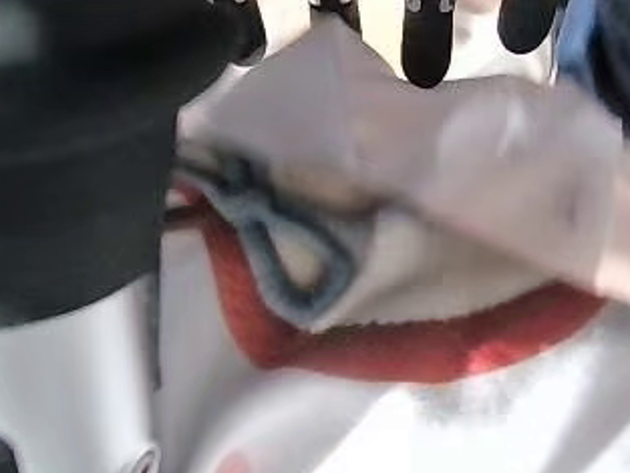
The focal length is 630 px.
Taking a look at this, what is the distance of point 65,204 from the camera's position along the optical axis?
59 millimetres

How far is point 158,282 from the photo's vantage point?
2.90 inches

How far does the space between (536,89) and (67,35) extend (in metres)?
0.103

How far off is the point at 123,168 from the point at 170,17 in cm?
1.4

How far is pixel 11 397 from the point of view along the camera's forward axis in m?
0.071

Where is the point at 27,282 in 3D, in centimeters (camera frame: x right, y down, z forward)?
(-2.7, 0.4, 6.3)

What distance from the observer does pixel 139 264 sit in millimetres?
69

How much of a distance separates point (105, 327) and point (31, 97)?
0.028 meters

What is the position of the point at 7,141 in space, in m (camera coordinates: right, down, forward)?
(-0.024, -0.008, 0.052)

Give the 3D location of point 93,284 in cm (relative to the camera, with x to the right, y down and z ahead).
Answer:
(-2.2, 0.5, 6.6)

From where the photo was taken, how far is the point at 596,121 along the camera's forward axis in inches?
5.18

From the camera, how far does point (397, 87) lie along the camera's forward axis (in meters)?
0.124

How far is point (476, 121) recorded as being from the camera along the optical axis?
123 mm

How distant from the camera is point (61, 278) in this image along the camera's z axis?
64 millimetres

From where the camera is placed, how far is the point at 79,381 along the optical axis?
2.80 inches
